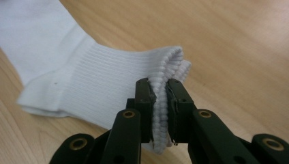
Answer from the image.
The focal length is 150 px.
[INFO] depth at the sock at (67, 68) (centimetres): 15.3
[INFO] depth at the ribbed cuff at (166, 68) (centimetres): 11.7
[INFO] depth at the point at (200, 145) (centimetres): 6.4
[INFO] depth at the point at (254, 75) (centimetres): 14.4
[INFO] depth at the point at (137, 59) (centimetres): 15.2
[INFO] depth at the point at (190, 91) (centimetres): 14.2
